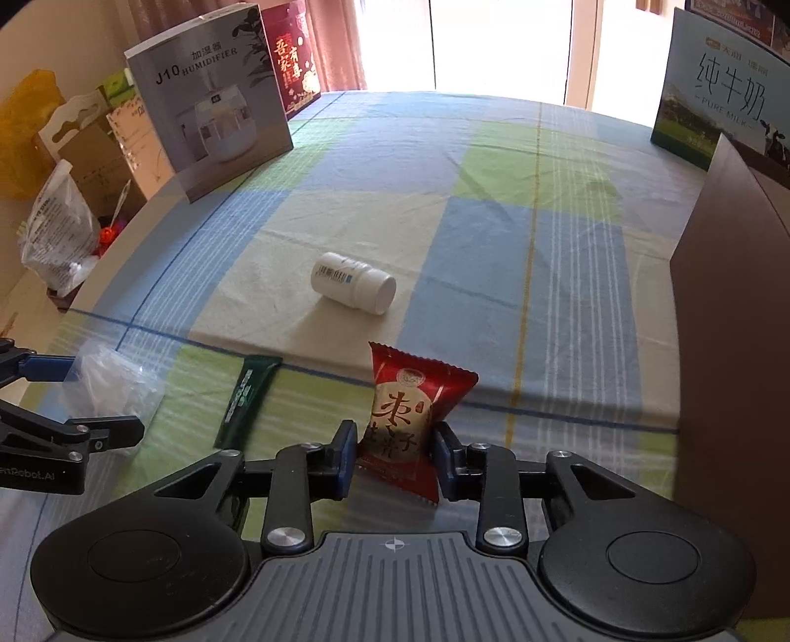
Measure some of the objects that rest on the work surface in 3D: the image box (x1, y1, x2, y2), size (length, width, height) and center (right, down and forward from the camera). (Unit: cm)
white plastic bottle: [311, 252, 396, 315]; [4.7, 2.2, 2.7]; [-2.5, -1.8, 21.6] cm

